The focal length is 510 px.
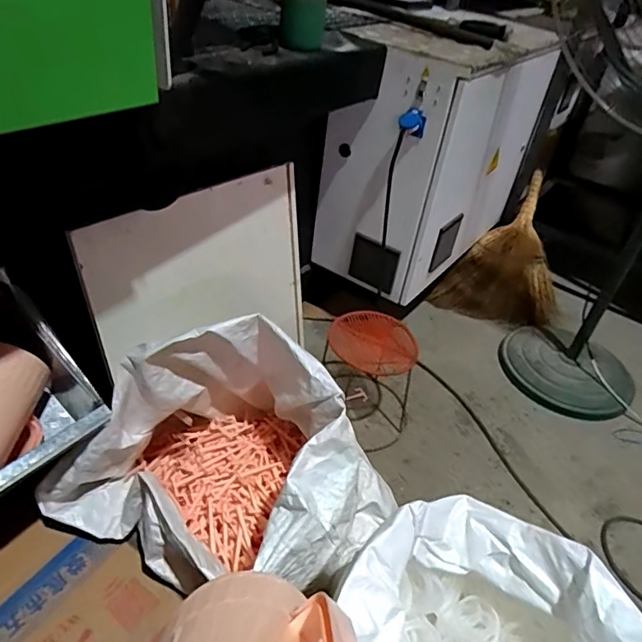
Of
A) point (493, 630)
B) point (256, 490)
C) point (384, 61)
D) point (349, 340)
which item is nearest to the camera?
point (493, 630)

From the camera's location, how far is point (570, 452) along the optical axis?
137.7cm

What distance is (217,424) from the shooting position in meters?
1.026

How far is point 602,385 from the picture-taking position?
151.5 centimetres

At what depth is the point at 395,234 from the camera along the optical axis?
1368mm

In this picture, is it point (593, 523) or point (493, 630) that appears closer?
point (493, 630)

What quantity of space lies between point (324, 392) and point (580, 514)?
0.818m

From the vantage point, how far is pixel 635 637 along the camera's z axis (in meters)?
0.526

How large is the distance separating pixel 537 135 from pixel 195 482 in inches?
62.37

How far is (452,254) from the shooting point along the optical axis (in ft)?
5.108

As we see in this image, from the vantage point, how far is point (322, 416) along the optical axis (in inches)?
32.41

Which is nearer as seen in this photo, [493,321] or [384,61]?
[384,61]

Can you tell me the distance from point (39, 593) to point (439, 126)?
1.204 meters

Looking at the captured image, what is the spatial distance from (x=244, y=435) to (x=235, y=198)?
509 mm

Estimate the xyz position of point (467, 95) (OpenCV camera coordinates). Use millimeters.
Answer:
(323, -500, 1138)

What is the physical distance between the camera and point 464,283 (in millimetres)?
1845

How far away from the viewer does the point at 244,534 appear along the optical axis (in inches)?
34.94

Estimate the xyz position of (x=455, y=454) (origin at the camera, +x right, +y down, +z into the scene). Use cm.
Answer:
(34.7, 34.5, 132.6)

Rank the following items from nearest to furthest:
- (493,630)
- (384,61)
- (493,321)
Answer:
(493,630), (384,61), (493,321)

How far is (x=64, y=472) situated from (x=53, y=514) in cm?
8.7

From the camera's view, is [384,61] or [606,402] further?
[606,402]

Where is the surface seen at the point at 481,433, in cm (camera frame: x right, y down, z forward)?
(43.6, 30.4, 139.1)

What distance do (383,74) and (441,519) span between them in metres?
0.973
